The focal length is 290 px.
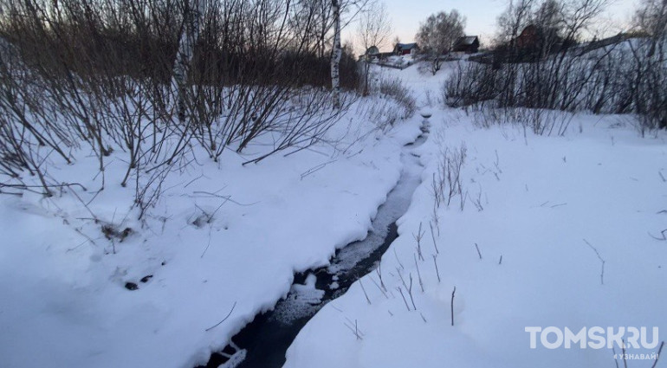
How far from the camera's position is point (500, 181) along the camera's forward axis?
4.09m

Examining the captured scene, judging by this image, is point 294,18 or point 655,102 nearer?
point 294,18

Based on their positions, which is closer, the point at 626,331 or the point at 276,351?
the point at 626,331

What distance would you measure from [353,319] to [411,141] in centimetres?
720

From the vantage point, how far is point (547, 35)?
31.8 ft

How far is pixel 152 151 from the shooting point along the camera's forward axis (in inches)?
135

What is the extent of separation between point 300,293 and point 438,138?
6.81 metres

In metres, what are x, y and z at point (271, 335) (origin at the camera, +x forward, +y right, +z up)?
(2.46, -0.52, -1.27)

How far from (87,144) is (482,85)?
11474 mm

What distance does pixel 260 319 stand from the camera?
2.57m

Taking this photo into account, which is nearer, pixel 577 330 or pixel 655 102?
pixel 577 330

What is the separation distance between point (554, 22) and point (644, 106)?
5.47 m

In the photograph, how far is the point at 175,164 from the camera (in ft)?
11.5

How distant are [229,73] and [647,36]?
936 centimetres

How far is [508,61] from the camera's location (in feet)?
31.9

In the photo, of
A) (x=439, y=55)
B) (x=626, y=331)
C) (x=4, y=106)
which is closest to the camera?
(x=626, y=331)

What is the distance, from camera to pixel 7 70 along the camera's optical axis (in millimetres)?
2758

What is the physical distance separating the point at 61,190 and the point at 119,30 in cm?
168

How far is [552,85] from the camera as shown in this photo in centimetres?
800

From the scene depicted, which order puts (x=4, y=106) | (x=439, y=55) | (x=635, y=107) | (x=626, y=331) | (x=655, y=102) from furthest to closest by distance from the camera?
1. (x=439, y=55)
2. (x=635, y=107)
3. (x=655, y=102)
4. (x=4, y=106)
5. (x=626, y=331)

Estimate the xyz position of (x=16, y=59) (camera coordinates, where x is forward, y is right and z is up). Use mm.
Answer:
(2854, -3073, 1211)

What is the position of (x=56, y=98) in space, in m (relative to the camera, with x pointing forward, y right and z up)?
(3.04, -2.87, 0.89)

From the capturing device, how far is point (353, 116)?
27.1 ft
